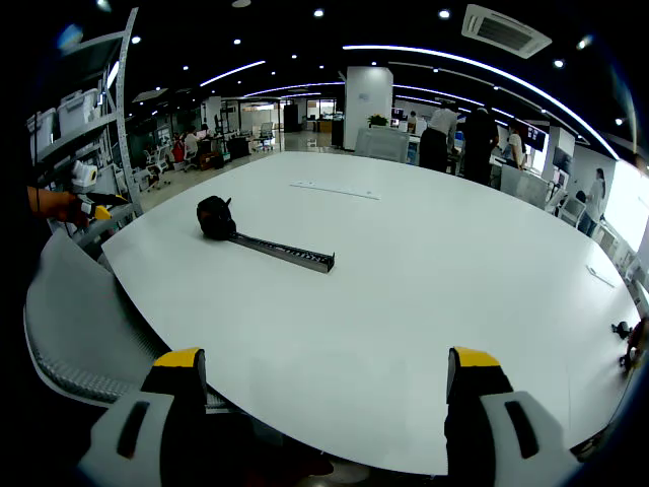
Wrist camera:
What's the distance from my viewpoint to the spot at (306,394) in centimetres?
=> 18.2
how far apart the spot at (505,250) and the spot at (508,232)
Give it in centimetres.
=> 13.7
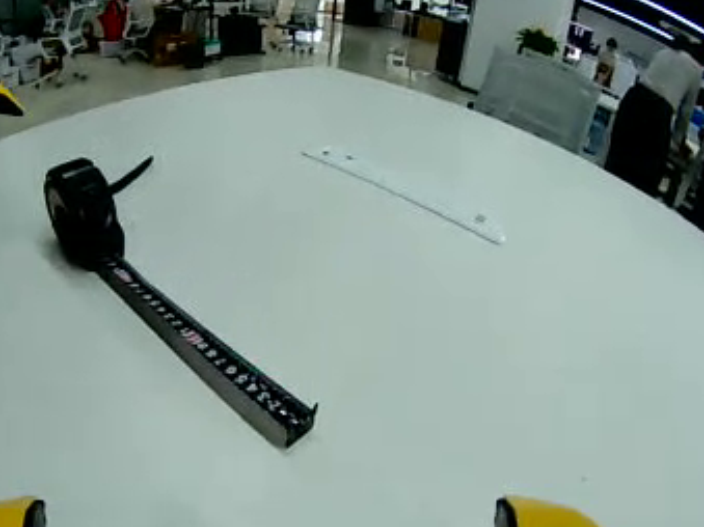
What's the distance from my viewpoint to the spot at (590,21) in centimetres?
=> 490.3
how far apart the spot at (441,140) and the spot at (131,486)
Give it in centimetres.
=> 73.0
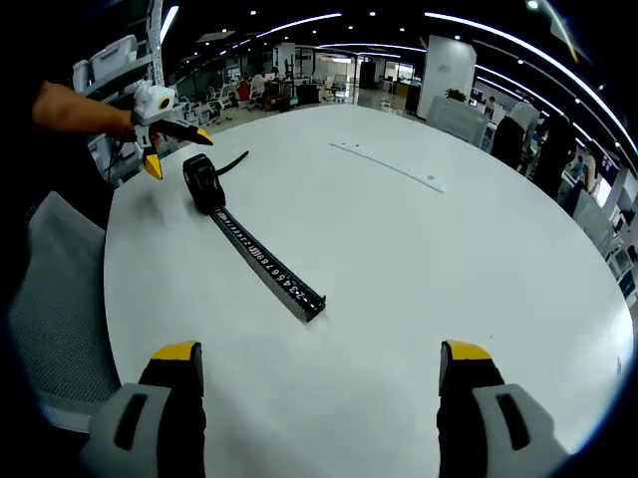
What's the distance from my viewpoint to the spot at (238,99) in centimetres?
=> 388.7
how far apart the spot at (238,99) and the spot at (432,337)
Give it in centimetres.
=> 564.7
